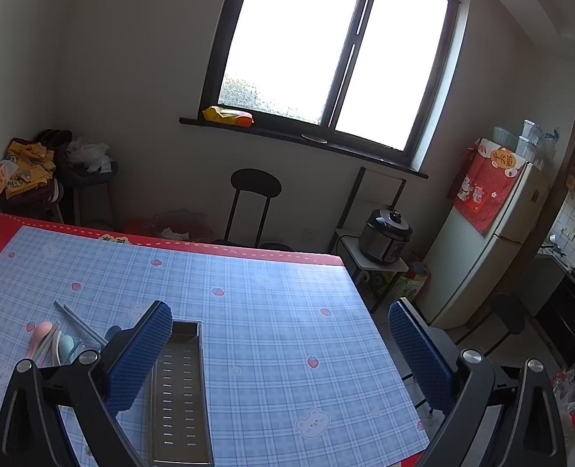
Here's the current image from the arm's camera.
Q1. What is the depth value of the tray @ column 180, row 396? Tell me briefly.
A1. The tray @ column 180, row 396 lies at roughly 37.6 cm from the camera.

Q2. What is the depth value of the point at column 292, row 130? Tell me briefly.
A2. The point at column 292, row 130 lies at roughly 143.9 cm from the camera.

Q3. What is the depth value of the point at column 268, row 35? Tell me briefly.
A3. The point at column 268, row 35 lies at roughly 111.6 cm from the camera.

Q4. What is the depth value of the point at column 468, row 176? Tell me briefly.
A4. The point at column 468, row 176 lies at roughly 154.2 cm from the camera.

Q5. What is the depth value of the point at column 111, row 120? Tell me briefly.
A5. The point at column 111, row 120 lies at roughly 105.1 cm from the camera.

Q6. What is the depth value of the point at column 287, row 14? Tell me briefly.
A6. The point at column 287, row 14 lies at roughly 105.5 cm from the camera.

